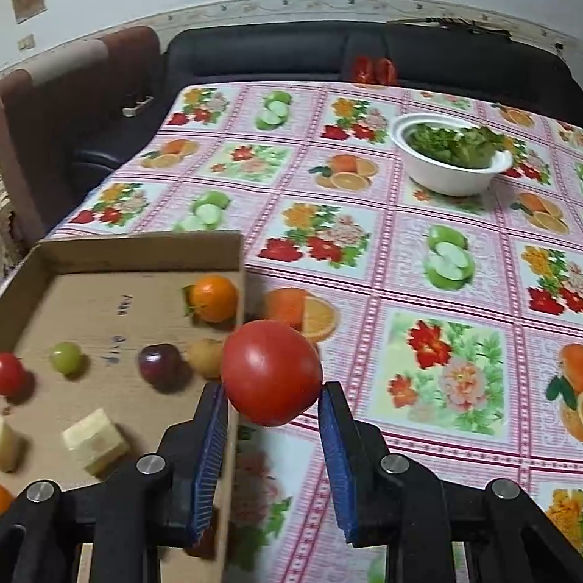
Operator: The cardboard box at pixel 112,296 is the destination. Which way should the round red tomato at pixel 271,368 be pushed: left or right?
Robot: Left.
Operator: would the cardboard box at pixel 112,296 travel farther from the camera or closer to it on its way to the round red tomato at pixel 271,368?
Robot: Closer.
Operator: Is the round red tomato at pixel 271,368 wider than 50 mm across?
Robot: No.
